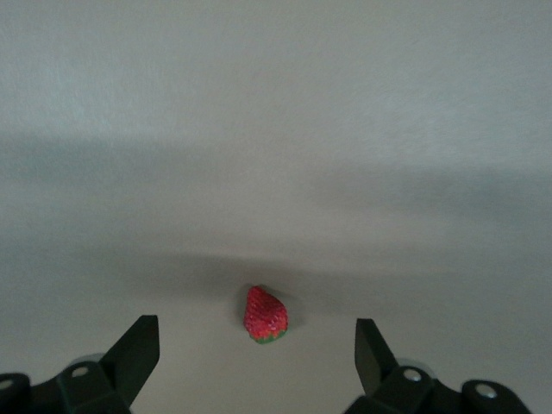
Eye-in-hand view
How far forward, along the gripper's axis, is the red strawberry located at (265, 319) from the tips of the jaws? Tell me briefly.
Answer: Roughly 0.058 meters ahead of the tips.
